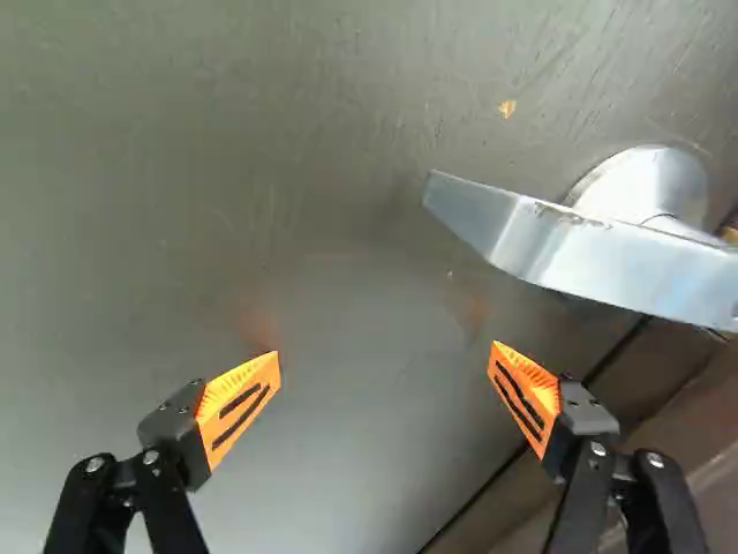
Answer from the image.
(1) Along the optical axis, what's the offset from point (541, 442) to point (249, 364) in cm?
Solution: approx. 3.1 cm
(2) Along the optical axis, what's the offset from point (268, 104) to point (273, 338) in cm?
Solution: approx. 4.3 cm
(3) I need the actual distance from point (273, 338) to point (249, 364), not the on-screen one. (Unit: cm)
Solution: approx. 2.0 cm
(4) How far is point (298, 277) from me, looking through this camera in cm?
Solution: approx. 15.7 cm
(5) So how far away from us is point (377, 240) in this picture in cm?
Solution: approx. 15.5 cm
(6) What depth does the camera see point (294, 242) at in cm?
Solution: approx. 14.9 cm
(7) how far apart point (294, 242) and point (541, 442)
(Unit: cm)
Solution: approx. 15.4 cm
